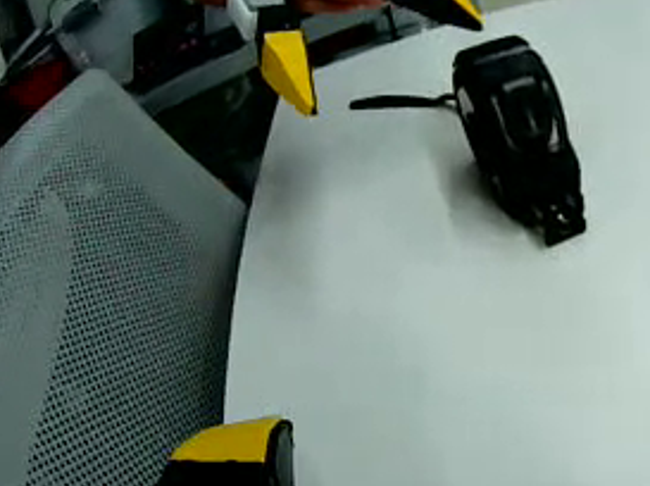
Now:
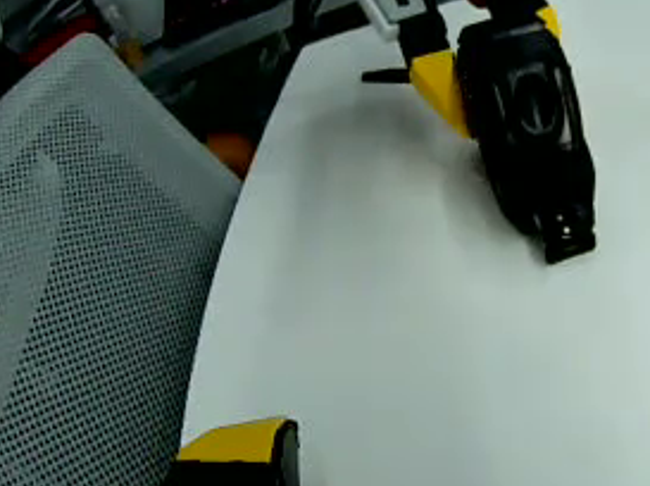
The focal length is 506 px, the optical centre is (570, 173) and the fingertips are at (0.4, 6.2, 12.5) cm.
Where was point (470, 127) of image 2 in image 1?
[468, 137]
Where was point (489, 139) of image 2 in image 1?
[486, 146]
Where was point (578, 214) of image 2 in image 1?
[568, 202]
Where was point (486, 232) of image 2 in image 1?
[487, 226]
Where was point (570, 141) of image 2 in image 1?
[557, 142]
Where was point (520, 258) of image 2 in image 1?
[520, 245]
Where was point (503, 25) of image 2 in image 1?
[494, 47]
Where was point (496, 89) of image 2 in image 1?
[494, 100]
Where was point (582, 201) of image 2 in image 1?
[571, 191]
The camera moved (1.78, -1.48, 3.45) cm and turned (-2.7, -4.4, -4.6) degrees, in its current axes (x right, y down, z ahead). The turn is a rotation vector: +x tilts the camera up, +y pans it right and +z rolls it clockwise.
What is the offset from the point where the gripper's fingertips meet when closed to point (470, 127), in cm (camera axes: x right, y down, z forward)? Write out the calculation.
Same point in image 1: (468, 137)
Lens distortion: small
Without the rotation = (468, 137) rotated by (2.7, 4.4, 4.6) degrees = (512, 107)
Parallax in x = 512 - 470 = 42 px
Pixels from centre = 512 - 570 = -58 px
Depth = (focal length · move right - pixels from centre · move ahead) / parallax = (506 · 1.78 - (-58) · 3.45) / 42 = (900.68 - (-200.1)) / 42 = 1100.78 / 42 = 26.2 cm
Right of the camera = (x - centre x) · depth / focal length = (470 - 570) · 26.2 / 506 = -5.2 cm
Down from the camera = (y - centre y) · depth / focal length = (127 - 173) · 26.2 / 506 = -2.4 cm
From the fingertips = (right, down, depth) - fingertips = (-5.2, -2.4, 26.2) - (0.4, 6.2, 12.5) = (-5.6, -8.6, 13.7) cm
Is that point where the fingertips would close? no
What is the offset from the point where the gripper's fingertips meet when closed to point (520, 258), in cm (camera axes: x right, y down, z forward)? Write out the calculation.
Same point in image 1: (520, 245)
Lens distortion: small
Without the rotation = (520, 245) rotated by (2.7, 4.4, 4.6) degrees = (555, 218)
Parallax in y = 218 - 258 = -40 px
Pixels from centre = 218 - 173 = 45 px
Depth = (focal length · move down - pixels from centre · move ahead) / parallax = (506 · (-1.48) - 45 · 3.45) / (-40) = (-748.88 - 155.25) / (-40) = -904.13 / (-40) = 22.6 cm
Right of the camera = (x - centre x) · depth / focal length = (520 - 570) · 22.6 / 506 = -2.2 cm
Down from the camera = (y - centre y) · depth / focal length = (258 - 173) · 22.6 / 506 = 3.8 cm
From the fingertips = (right, down, depth) - fingertips = (-2.2, 3.8, 22.6) - (0.4, 6.2, 12.5) = (-2.6, -2.4, 10.1) cm
Is that point where the fingertips would close? no
